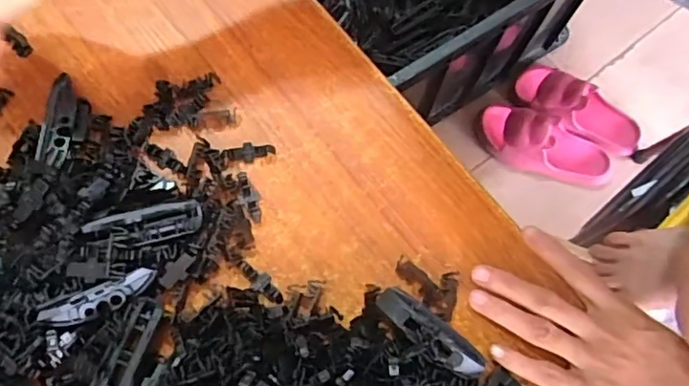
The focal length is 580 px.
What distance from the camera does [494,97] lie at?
1.098 m

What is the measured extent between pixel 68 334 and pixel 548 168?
2.830 feet

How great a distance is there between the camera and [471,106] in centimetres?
106.8

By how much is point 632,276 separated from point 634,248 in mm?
28

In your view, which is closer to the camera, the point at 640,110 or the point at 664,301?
the point at 664,301

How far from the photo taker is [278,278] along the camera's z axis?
0.374 m

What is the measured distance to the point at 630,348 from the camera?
34.3 cm

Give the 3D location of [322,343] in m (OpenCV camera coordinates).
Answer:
(-0.014, 0.091, 0.349)

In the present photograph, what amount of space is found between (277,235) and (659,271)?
0.389 metres

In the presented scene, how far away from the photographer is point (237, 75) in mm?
410

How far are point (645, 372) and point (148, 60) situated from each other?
38.0cm

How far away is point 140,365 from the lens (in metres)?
0.348

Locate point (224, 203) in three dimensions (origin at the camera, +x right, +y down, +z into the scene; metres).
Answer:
(-0.079, 0.007, 0.380)

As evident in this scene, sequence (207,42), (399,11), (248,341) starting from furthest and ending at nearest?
(399,11)
(207,42)
(248,341)

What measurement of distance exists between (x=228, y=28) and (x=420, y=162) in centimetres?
17.0

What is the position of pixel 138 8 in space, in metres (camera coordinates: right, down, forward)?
(-0.151, -0.136, 0.424)

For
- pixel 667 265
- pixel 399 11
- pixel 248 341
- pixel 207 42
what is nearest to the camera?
pixel 248 341

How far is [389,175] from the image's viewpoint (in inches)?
15.51

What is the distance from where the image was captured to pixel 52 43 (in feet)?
1.361

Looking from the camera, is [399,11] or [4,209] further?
[399,11]

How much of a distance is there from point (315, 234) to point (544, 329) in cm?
15.5

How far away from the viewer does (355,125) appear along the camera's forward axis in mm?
405

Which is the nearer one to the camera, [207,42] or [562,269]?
[562,269]
